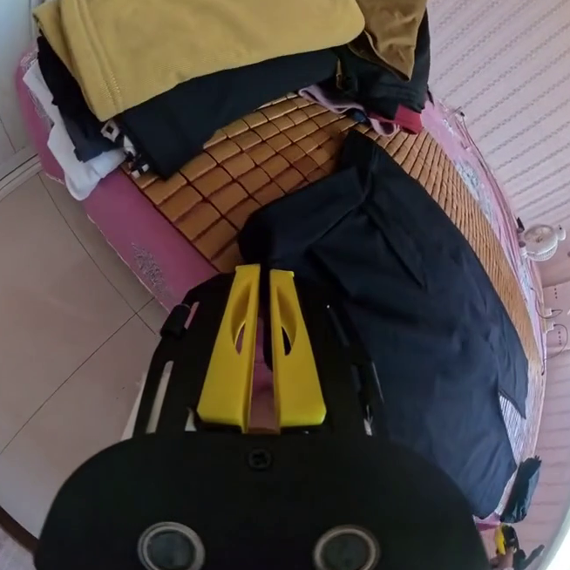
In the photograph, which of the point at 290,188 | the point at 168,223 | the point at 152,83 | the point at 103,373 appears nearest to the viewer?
the point at 152,83

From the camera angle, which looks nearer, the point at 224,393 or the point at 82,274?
the point at 224,393

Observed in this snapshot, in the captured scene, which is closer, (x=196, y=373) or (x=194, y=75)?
(x=196, y=373)

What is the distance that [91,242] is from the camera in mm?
566

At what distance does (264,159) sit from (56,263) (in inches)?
26.58

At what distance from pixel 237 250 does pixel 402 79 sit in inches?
13.57

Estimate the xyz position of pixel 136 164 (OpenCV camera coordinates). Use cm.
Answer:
(-12.8, -10.3, 17.0)

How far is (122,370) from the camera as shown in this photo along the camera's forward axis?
0.542 meters

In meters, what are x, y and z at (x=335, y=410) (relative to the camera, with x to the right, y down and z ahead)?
(0.015, 0.036, 0.064)

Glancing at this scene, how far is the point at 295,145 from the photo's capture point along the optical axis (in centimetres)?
29.4

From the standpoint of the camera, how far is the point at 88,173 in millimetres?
169

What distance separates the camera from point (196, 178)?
0.709 ft

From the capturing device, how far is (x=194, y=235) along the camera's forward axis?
204 mm

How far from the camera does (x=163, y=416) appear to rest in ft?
0.191

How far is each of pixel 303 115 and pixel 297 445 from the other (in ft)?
1.335

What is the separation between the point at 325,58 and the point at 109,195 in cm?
31.7

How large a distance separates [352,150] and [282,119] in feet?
0.383

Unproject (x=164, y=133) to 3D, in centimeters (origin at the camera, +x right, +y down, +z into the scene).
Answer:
(-9.8, -12.2, 16.0)

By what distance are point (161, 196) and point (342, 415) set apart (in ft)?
0.723

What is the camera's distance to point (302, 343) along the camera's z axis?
8.3cm

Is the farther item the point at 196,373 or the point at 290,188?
the point at 290,188

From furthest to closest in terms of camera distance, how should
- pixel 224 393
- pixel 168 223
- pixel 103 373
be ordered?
pixel 103 373
pixel 168 223
pixel 224 393

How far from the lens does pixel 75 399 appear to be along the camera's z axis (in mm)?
458
